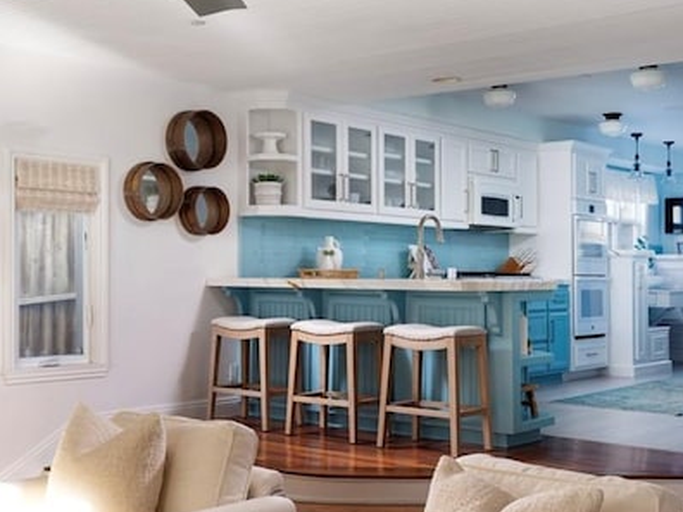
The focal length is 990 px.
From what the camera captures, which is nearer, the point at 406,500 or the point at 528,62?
the point at 406,500

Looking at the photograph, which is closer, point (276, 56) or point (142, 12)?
point (142, 12)

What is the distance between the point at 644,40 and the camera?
5410mm

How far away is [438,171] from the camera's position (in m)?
8.81

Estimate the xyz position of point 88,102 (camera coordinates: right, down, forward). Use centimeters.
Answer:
(-158, -96, 614)

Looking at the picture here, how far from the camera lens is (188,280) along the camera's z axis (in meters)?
6.82

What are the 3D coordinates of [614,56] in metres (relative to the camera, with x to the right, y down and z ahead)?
(1.57, -1.15, 5.79)

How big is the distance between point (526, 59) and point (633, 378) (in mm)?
5121

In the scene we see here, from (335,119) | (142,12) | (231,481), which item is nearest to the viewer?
(231,481)

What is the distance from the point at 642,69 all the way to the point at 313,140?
2371 millimetres

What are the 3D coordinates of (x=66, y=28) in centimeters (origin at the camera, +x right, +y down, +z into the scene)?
(-145, -120, 520)

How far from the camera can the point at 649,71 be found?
6728 millimetres

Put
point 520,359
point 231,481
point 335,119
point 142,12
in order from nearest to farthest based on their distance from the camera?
point 231,481 < point 142,12 < point 520,359 < point 335,119

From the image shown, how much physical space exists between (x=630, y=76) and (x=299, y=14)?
345cm

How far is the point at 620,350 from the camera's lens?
1026 centimetres

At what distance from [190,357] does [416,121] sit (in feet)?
9.78

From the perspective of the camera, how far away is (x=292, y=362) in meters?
6.18

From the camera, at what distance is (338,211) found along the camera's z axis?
7.58 meters

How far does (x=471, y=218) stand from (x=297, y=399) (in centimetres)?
356

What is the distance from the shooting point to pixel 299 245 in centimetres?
767

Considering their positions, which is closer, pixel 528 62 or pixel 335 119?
pixel 528 62

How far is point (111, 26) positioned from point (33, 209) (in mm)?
1298

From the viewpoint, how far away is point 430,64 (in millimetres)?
6079
